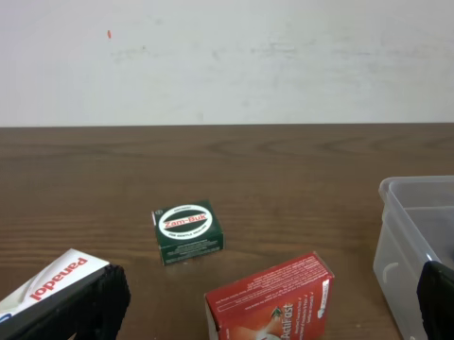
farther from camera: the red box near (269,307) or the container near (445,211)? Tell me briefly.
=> My answer is the container.
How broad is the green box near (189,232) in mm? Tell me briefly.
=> Looks like 63 mm.
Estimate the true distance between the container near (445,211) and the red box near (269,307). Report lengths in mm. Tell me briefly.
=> Approximately 197 mm.
